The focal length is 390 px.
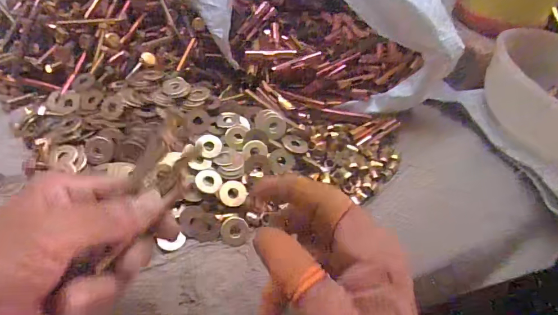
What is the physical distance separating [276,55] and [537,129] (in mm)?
281

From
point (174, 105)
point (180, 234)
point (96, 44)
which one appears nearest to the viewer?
point (180, 234)

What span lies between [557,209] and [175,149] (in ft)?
0.979

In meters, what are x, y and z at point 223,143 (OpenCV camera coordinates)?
(-0.046, -0.012, 0.321)

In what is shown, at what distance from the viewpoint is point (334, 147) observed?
13.66 inches

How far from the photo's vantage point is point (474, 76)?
375mm

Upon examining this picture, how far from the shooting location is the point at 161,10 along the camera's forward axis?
39.2 cm

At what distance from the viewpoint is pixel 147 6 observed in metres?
0.389

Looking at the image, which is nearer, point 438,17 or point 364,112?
point 438,17

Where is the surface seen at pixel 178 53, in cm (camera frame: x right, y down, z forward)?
(-9.7, -10.0, 36.8)

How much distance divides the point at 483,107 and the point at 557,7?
17.9cm

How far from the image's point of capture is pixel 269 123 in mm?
334

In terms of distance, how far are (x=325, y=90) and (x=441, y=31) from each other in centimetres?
11.0

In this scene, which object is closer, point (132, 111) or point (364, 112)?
point (132, 111)

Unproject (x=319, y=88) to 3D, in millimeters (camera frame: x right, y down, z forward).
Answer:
(38, -65, 364)

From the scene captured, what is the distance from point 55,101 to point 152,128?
0.347ft

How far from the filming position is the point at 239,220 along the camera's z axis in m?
0.299

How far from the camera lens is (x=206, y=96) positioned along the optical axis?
0.334 meters

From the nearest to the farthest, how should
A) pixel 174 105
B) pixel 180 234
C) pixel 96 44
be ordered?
1. pixel 180 234
2. pixel 174 105
3. pixel 96 44

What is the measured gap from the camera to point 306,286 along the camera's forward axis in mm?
187

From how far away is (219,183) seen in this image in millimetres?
305

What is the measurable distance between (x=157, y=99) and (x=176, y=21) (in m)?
0.115
